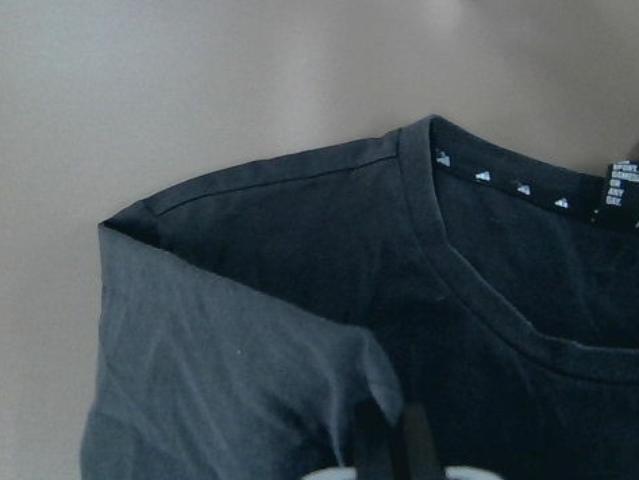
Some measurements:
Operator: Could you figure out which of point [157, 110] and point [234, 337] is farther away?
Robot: point [157, 110]
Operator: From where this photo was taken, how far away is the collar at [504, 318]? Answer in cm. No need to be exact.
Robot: approximately 28 cm
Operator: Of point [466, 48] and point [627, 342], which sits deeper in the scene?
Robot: point [466, 48]
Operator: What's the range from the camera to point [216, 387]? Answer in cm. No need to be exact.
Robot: approximately 23 cm
